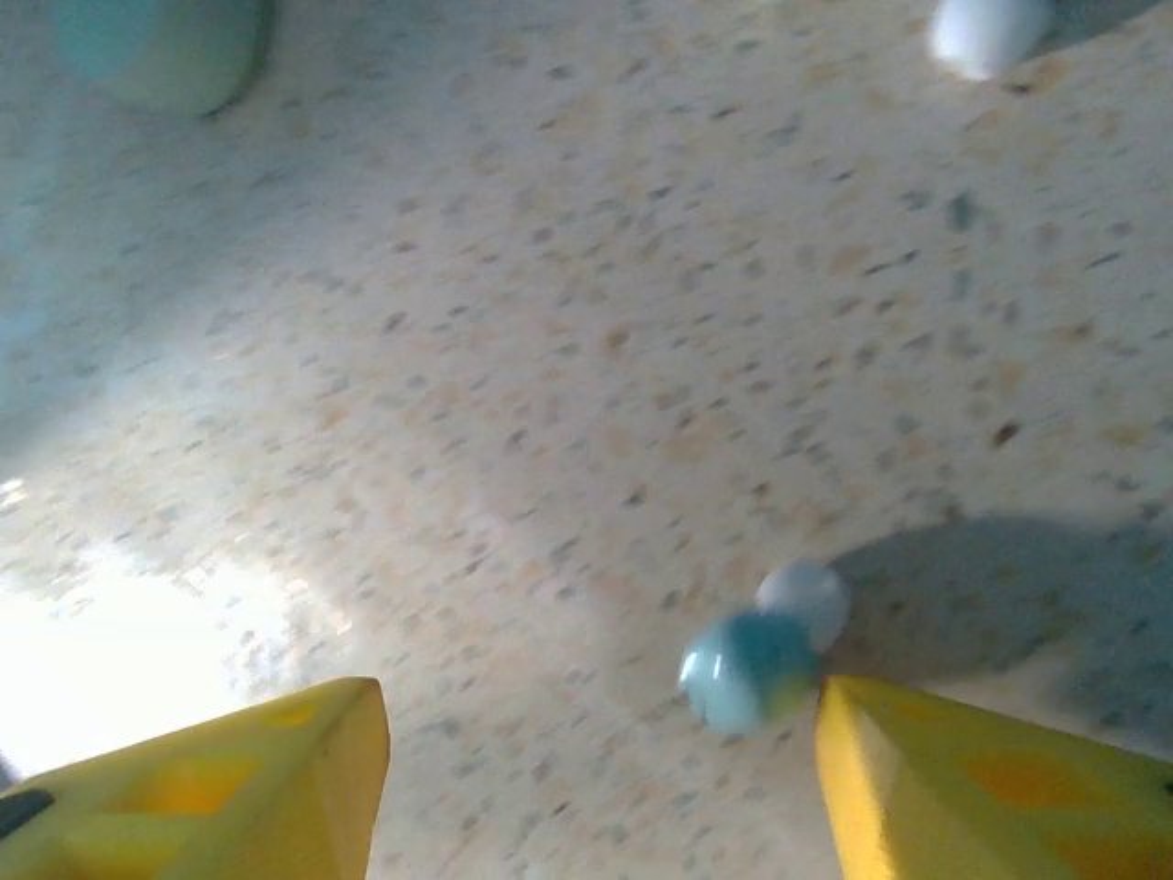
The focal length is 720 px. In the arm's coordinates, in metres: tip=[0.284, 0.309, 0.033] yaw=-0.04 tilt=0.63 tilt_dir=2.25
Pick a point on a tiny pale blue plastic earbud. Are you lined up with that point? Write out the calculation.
Tiny pale blue plastic earbud: pixel (745, 671)
Spot straight below the gripper: (664, 663)
Gap right in the picture ~ 0.016 m
Gap up in the picture ~ 0.005 m
Picture right, in the arm's axes = (cos(yaw), sin(yaw)) = (cos(-0.04), sin(-0.04)) = (0.999, -0.040)
Picture up, in the arm's axes = (-sin(yaw), cos(yaw)) = (0.040, 0.999)
Move = gap right * picture right + gap up * picture up = 0.016 * (0.999, -0.040) + 0.005 * (0.040, 0.999) = (0.016, 0.004) m
Goal = tip + move = (0.284, 0.309) + (0.016, 0.004) = (0.300, 0.313) m
Length of the move = sqrt(0.016**2 + 0.004**2) = 0.016 m
Lined up (within 0.02 m)? 0.016 < 0.02, so yes
